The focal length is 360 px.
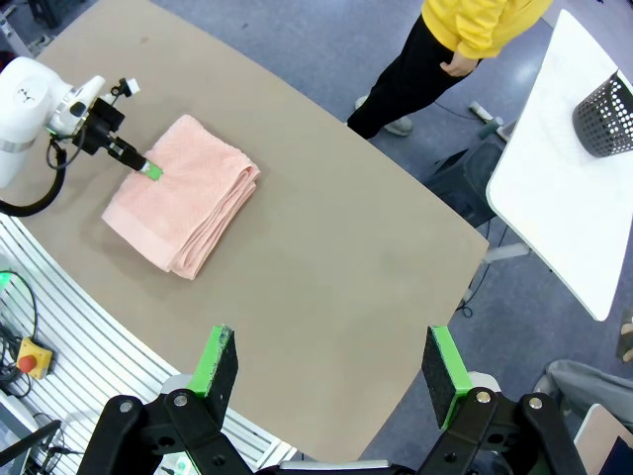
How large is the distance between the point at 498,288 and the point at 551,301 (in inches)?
17.48

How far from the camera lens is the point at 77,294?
713 millimetres

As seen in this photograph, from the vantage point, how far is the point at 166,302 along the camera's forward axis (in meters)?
0.622

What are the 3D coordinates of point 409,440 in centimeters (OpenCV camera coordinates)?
(45.7, 97.1, 155.3)

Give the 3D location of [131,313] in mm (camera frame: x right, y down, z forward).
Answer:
(-353, 129, 606)

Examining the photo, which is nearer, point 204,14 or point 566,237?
point 566,237

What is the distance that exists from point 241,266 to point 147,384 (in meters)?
0.377

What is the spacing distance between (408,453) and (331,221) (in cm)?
143.9

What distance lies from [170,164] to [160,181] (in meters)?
0.036

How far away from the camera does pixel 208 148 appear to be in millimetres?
613

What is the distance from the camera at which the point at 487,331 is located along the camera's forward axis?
169.5 cm

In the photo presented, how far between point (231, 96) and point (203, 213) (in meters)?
0.281

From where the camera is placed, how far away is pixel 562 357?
5.827ft

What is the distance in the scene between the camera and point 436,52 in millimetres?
881

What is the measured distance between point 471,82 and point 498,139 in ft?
1.338

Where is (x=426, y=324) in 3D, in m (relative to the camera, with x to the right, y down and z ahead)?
(0.225, 0.164, 0.705)

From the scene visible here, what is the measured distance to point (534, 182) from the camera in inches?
32.51

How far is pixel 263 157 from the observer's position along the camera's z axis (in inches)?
27.35

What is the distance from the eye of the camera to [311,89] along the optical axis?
1.677m

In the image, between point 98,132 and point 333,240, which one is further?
point 333,240

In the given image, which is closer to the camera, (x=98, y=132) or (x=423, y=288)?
(x=98, y=132)

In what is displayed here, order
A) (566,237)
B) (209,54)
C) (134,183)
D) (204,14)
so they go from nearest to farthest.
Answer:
1. (134,183)
2. (209,54)
3. (566,237)
4. (204,14)

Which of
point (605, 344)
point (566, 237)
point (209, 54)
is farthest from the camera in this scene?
point (605, 344)
